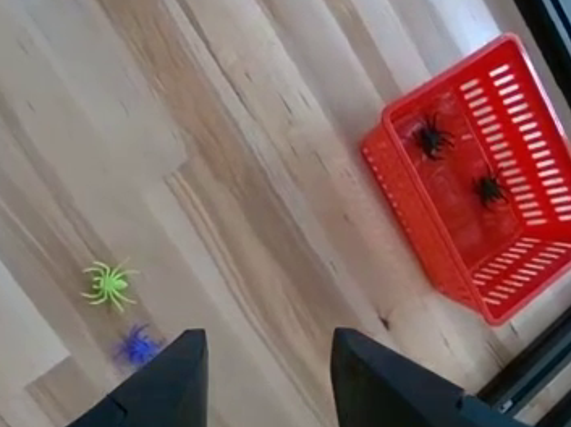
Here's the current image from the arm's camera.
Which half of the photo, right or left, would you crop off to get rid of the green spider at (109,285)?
Left

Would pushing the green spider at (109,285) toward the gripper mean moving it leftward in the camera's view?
No

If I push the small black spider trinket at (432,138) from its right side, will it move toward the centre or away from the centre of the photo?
Toward the centre

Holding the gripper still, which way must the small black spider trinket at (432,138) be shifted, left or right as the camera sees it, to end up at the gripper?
Left

